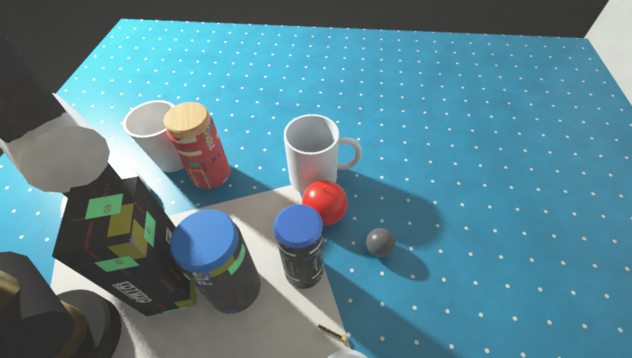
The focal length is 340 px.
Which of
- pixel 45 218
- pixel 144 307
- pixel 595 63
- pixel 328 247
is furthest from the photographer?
pixel 595 63

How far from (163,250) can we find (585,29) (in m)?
2.633

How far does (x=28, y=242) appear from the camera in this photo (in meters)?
0.501

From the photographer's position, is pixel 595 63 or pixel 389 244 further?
pixel 595 63

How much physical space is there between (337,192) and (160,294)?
0.833 feet

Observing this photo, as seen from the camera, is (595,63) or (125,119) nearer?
(125,119)

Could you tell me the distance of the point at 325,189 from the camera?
466mm

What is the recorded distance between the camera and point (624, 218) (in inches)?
19.86

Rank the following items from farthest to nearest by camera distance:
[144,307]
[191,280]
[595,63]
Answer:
[595,63] > [144,307] > [191,280]

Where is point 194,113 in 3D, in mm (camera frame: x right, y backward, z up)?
(-167, -464, 90)

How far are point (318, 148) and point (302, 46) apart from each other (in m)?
0.351

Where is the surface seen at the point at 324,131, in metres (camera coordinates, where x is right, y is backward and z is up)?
(0.013, -0.523, 0.073)

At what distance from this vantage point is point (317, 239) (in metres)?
0.351

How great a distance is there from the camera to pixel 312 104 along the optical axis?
2.198 ft

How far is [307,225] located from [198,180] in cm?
25.0

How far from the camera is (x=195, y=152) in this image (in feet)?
1.558

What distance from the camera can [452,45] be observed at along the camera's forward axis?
78.2cm

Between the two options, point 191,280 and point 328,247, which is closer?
point 191,280

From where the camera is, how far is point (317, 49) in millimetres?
784

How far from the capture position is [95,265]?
308 millimetres

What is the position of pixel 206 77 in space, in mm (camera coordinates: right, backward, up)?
(-237, -730, 221)

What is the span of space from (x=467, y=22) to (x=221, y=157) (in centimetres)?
214.8

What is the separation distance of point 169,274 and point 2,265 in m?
0.149
